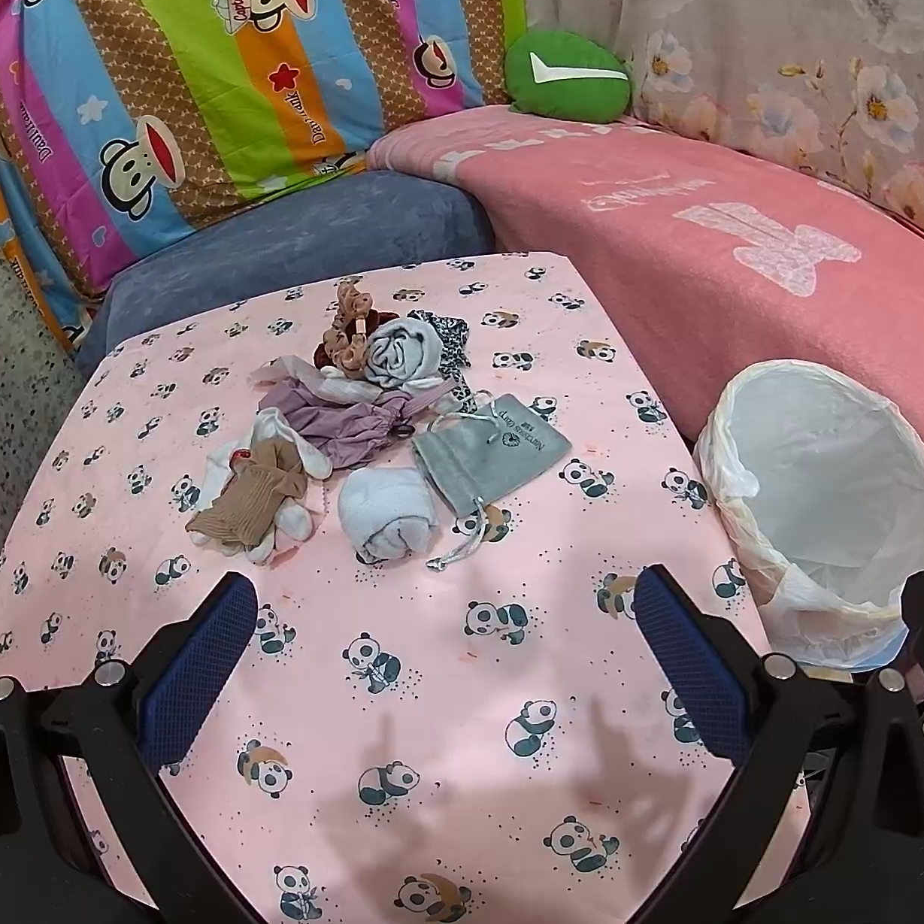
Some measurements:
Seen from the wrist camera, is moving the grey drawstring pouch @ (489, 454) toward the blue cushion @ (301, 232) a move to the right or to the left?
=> left
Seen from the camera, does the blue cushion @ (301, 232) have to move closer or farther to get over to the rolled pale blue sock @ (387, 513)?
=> closer
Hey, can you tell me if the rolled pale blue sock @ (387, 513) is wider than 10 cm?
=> no
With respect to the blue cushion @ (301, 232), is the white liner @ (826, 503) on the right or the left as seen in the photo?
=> right
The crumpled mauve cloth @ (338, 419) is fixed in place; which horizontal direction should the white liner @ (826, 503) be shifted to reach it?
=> left
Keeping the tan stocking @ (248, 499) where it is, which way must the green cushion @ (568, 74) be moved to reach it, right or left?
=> left
